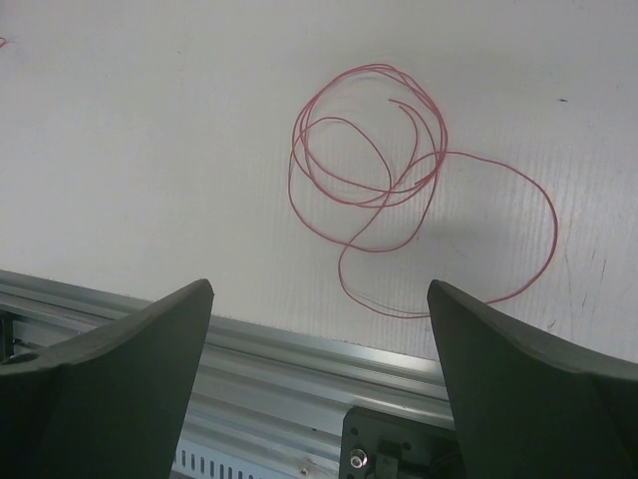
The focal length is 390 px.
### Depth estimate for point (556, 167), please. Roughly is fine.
~24 centimeters

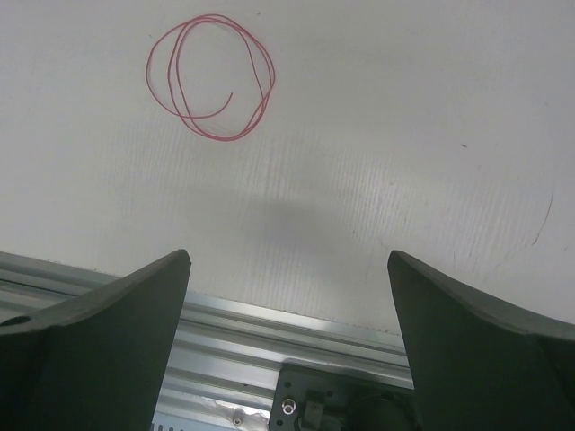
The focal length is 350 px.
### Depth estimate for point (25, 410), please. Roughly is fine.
~6 centimeters

